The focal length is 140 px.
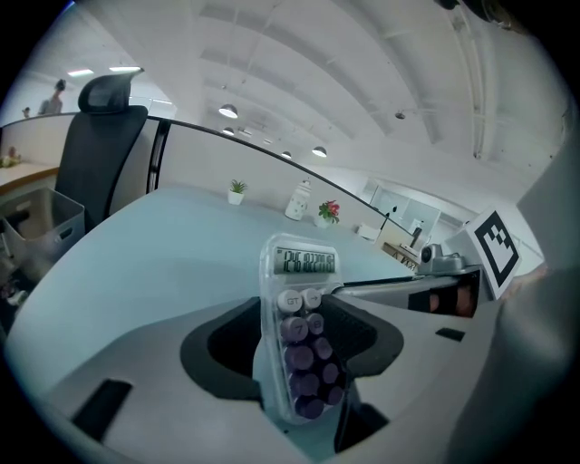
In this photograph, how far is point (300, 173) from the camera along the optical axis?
672 mm

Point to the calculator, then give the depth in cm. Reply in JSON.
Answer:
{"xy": [304, 336], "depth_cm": 8.3}

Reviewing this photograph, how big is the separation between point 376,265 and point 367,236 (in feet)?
2.31

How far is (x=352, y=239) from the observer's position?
74.3 cm

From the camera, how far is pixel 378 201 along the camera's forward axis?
502.0cm

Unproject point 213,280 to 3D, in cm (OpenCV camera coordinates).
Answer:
(-10.6, 6.8, 16.5)

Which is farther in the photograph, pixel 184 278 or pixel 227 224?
pixel 227 224

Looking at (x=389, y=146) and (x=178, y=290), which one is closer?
(x=178, y=290)

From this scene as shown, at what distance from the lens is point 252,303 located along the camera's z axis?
7.8 cm

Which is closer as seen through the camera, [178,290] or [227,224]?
[178,290]

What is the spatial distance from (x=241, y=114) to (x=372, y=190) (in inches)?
230.12

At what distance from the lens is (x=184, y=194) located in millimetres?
380

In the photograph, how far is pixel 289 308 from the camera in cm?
8.8

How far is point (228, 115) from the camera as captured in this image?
2.73 meters

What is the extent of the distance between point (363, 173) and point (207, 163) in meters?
4.81

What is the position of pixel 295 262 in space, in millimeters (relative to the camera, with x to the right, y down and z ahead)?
(4, 25, 105)

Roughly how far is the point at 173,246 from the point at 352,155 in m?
5.61

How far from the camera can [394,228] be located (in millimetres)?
1468
